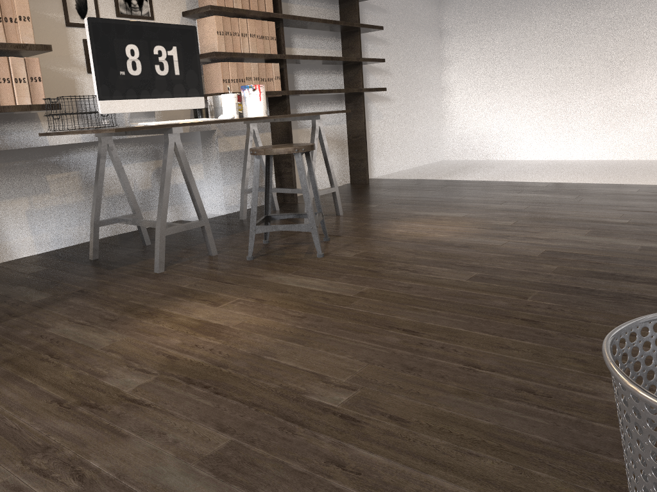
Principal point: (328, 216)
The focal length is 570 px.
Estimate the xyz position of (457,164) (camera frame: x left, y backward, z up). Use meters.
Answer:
(-1.38, -6.05, 0.55)

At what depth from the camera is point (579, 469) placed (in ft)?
3.41

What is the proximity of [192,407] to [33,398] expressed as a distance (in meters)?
0.45

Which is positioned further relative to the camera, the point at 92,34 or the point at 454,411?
the point at 92,34

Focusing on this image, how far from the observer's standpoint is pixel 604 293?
193 cm

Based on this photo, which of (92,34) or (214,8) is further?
(214,8)

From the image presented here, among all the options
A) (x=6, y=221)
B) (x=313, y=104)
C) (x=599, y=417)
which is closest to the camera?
(x=599, y=417)

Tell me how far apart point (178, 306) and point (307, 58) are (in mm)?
2589

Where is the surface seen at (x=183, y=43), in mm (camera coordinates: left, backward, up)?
(783, -3060, 930)

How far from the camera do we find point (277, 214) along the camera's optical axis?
2949 mm

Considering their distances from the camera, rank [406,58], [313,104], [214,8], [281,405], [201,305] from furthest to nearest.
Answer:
[406,58]
[313,104]
[214,8]
[201,305]
[281,405]

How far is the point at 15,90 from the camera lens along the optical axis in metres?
2.60

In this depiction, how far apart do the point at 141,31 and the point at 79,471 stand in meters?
2.28

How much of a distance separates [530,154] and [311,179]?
380 cm

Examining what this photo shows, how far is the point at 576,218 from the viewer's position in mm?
3080

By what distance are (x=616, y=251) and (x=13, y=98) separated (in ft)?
9.03

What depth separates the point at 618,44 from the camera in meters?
5.27

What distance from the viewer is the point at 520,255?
244 centimetres

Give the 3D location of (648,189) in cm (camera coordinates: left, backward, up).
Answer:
(-213, -378, 18)

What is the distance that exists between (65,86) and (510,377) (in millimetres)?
2708

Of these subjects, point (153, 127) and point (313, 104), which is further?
point (313, 104)

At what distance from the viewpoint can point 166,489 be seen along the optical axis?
107 centimetres

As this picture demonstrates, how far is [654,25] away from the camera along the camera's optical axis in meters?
5.07
